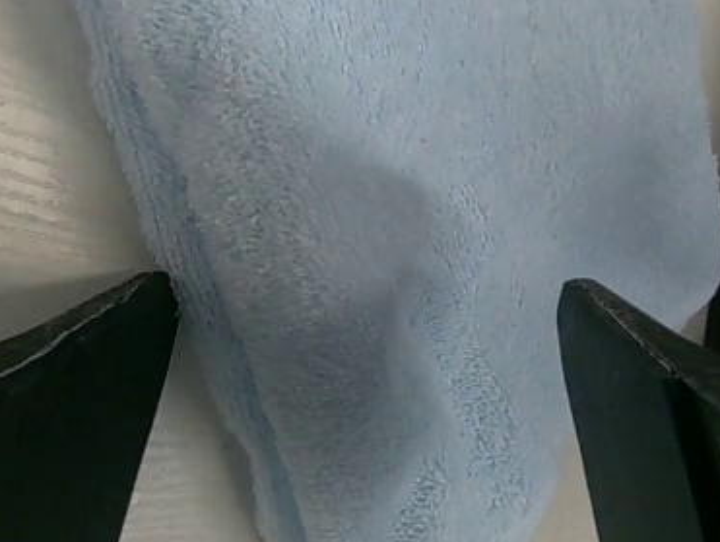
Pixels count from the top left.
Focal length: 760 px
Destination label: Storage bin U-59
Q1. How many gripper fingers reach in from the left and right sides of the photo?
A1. Two gripper fingers are visible.

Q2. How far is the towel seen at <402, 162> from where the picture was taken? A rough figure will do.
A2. 16 centimetres

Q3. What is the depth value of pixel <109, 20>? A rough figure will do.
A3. 12 centimetres

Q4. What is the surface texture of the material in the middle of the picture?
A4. It has a soft, fluffy texture with a short looped pile.

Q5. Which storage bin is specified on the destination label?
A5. Storage bin U-59

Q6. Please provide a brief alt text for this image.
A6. A light blue towel lies on a pale surface between the dark fingers of a gripper.

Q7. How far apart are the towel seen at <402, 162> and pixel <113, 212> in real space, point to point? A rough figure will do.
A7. 6 centimetres

